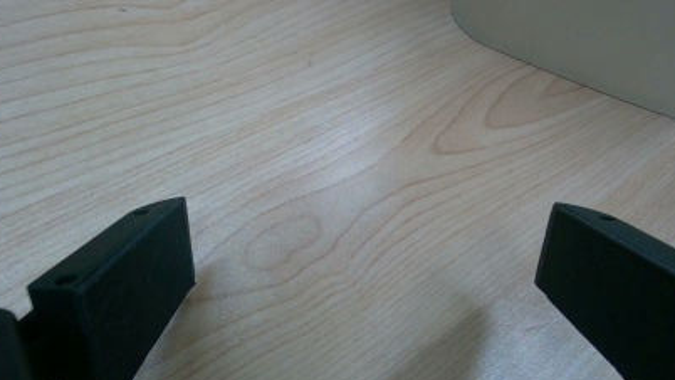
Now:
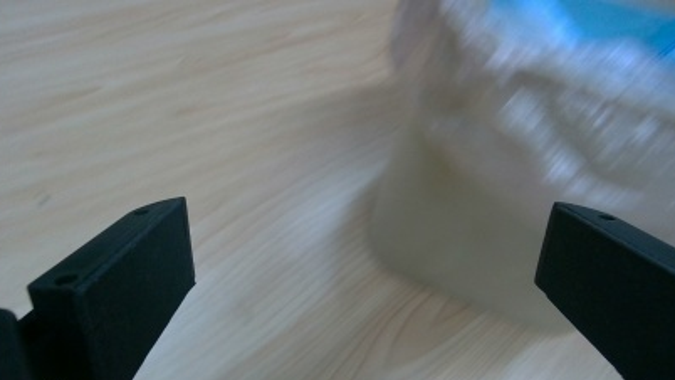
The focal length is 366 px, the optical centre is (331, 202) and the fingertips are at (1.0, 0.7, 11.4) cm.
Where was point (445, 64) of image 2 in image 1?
out of view
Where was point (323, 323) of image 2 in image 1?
[402, 78]
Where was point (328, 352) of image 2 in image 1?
[410, 104]
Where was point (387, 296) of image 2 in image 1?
[481, 64]
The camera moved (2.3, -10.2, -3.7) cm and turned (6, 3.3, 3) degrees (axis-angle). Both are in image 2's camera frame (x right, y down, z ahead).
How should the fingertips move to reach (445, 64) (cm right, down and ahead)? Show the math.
Match in image 1: out of view, so can't triangulate
Estimated depth ~ 13.9 cm
Right of the camera = (x - centre x) * depth / focal length = (445 - 331) * 13.9 / 366 = 4.3 cm
Down from the camera = (y - centre y) * depth / focal length = (64 - 202) * 13.9 / 366 = -5.2 cm
From the fingertips = (right, down, depth) - fingertips = (4.3, -5.2, 13.9) - (1.0, 0.7, 11.4) = (3.3, -5.9, 2.5) cm
Between the fingers? no
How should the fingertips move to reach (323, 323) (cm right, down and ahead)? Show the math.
Match in image 1: (402, 78)
Lens distortion: small
With the camera's turn undone = (402, 78) rotated by (-6, -3.3, -3) degrees = (373, 117)
Shift in y = 117 - 323 = -206 px
Pixels from centre = 117 - 202 = -85 px
Depth = (focal length * move down - pixels from centre * move ahead) / shift = (366 * (-10.2) - (-85) * (-3.7)) / (-206) = (-3733.2 - 314.5) / (-206) = -4047.7 / (-206) = 19.6 cm
Right of the camera = (x - centre x) * depth / focal length = (323 - 331) * 19.6 / 366 = -0.4 cm
Down from the camera = (y - centre y) * depth / focal length = (323 - 202) * 19.6 / 366 = 6.5 cm
From the fingertips = (right, down, depth) - fingertips = (-0.4, 6.5, 19.6) - (1.0, 0.7, 11.4) = (-1.4, 5.8, 8.2) cm
Between the fingers? no
